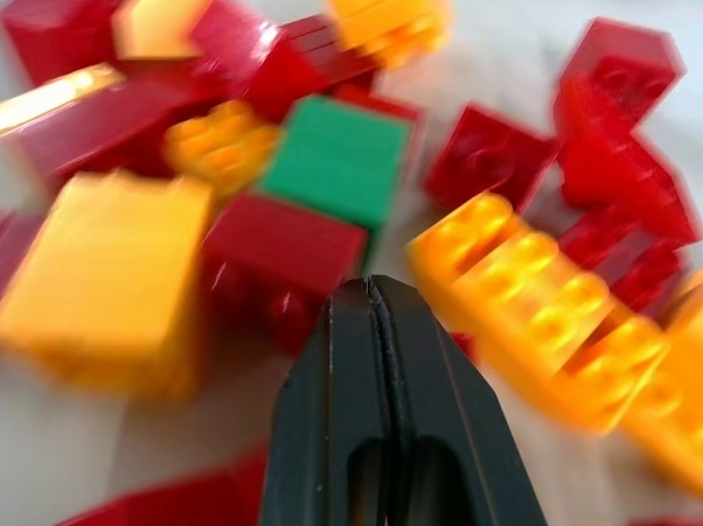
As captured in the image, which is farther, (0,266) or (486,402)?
(0,266)

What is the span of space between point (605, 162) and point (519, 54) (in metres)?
0.10

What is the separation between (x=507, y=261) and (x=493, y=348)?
0.072ft

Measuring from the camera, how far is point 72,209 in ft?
0.31

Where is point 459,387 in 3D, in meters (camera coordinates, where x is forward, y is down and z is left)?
(0.064, 0.017, -0.015)

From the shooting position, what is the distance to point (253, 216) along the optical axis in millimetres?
101

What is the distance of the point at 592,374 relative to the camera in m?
0.11

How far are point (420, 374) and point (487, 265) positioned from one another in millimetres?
61

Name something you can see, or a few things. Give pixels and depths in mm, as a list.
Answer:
- green block (335, 159): 116 mm

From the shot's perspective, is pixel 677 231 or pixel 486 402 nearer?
pixel 486 402

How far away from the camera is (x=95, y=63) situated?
141mm

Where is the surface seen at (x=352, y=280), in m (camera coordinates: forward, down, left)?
(0.100, 0.004, 0.000)

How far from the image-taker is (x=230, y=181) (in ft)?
0.40

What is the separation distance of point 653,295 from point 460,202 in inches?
2.35

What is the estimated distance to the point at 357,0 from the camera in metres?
0.15

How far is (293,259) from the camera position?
3.82 inches

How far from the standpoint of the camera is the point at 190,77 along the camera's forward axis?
0.446 feet

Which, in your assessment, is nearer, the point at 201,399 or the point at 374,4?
the point at 201,399
